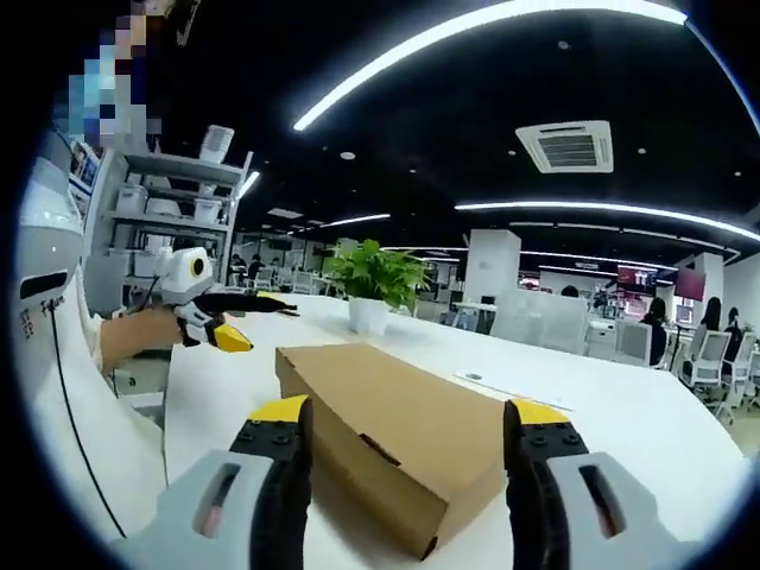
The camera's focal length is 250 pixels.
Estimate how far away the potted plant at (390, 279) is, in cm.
88.5
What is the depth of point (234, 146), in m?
2.601
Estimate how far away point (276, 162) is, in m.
3.250
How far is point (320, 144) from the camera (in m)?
2.787
